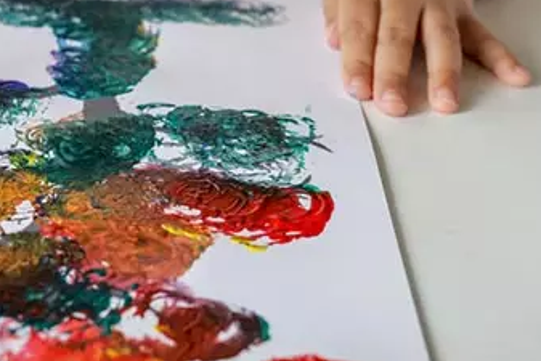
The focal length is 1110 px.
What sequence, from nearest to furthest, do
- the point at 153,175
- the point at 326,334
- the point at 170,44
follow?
1. the point at 326,334
2. the point at 153,175
3. the point at 170,44

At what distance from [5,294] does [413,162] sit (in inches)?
7.0

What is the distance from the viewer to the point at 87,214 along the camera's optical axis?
15.9 inches

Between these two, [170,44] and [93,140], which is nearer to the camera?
[93,140]

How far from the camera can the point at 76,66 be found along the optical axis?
1.66 feet

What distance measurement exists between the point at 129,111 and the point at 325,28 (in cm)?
13

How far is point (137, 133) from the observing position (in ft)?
1.50

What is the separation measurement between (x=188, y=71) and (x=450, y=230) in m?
0.16

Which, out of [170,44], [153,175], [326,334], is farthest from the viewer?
[170,44]

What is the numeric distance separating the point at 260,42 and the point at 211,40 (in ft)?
0.08

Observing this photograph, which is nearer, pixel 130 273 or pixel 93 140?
pixel 130 273

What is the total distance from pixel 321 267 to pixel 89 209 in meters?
0.09

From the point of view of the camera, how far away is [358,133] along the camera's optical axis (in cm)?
47

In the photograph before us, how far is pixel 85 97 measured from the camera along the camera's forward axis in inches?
19.0

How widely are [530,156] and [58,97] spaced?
0.20m

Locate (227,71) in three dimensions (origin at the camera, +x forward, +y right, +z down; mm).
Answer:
(511, -20, -51)

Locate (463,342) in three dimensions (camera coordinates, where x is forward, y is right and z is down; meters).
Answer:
(0.36, 0.06, 0.05)

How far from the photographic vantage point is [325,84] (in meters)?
0.51

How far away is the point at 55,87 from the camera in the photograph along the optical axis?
19.2 inches

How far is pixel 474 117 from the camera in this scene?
19.5 inches

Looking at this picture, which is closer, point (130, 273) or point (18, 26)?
point (130, 273)

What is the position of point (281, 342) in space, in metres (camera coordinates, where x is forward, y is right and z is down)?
(0.35, 0.00, 0.05)

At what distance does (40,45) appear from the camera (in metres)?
0.52
